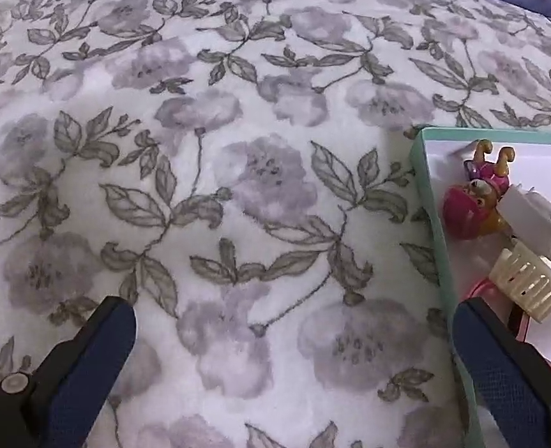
The camera sees pixel (320, 441) at a depth of 200 millimeters.
The camera sees pixel (10, 280) at a depth of 229 millimeters.
The camera sees the tray at pixel (428, 186) at a depth of 246 millimeters.
The camera sees pixel (349, 311) at a depth of 235 millimeters.
